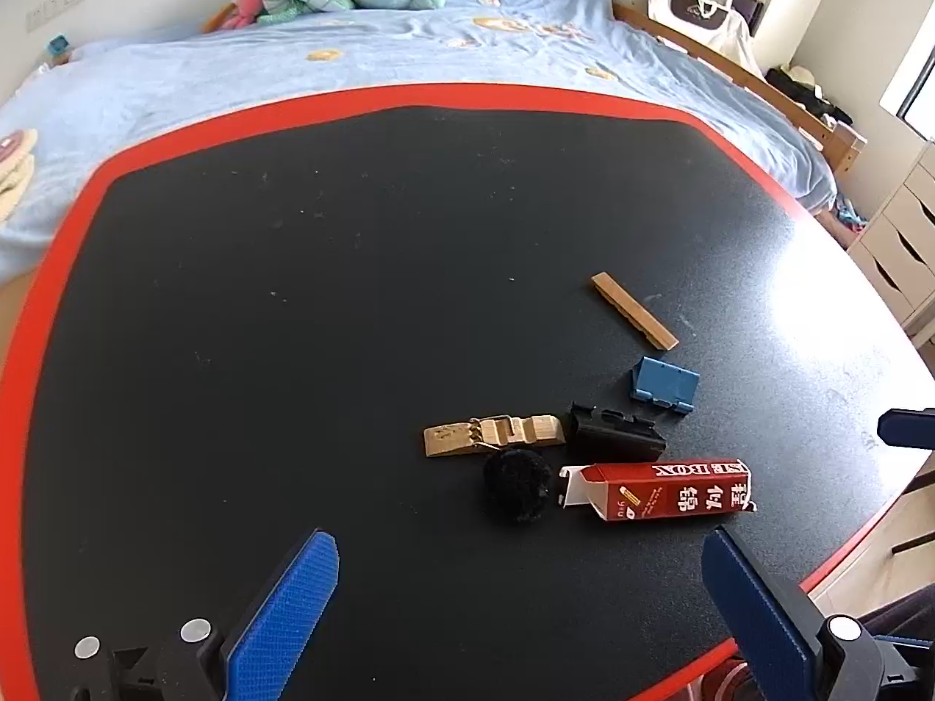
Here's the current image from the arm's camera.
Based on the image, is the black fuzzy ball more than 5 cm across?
no
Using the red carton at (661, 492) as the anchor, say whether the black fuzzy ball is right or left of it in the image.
left
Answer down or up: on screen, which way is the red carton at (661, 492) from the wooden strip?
down
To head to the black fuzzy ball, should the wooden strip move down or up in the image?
down
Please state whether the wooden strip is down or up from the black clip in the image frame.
up
